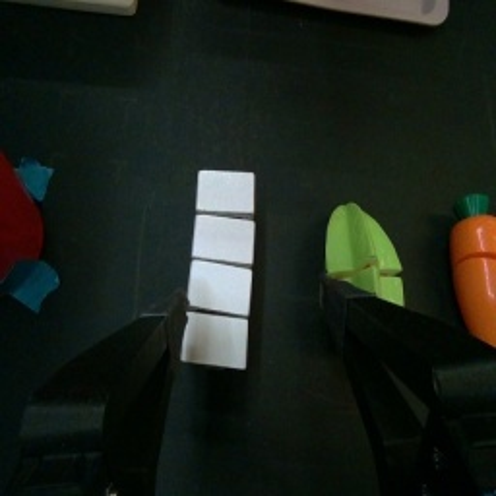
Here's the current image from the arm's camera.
Prompt: Is the 20 millimetres opening of the gripper too small for the sushi roll near (219,268)?
Response: yes

Prompt: The red cup near (16,214) is where the sushi roll near (219,268) has to end up. Which way does it move, left or right?
Response: left

